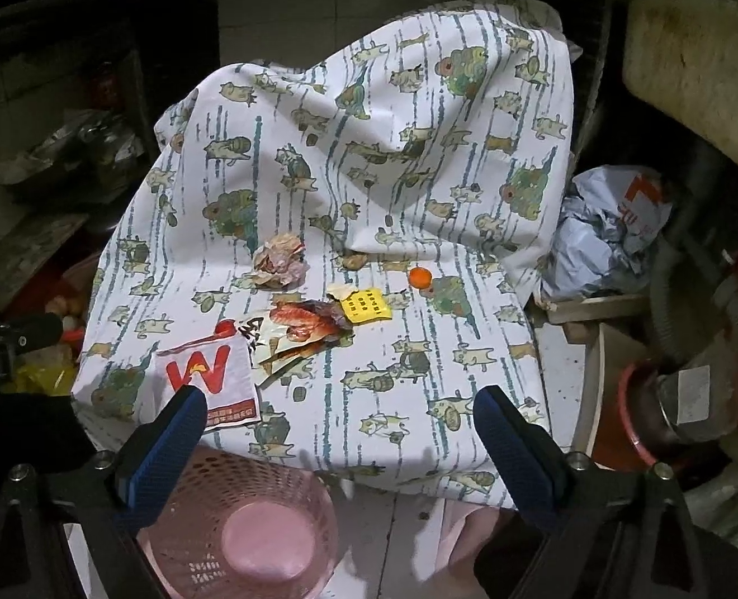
Is point x=468, y=258 less than 60cm from the camera?
Answer:
Yep
Compute the depth difference, point x=128, y=151 minus point x=450, y=12.
Answer:
Roughly 14.7cm
From this vantage point, how far off is point x=91, y=143?
Answer:
Roughly 41.8cm
how far between point x=128, y=151 and point x=425, y=248
Answer:
Roughly 55.2cm
100cm: is point x=460, y=237 farther than that from the camera?
Answer:
Nope
What's the z-distance of point x=425, y=248 from the camera?
Answer:
Roughly 47.3cm
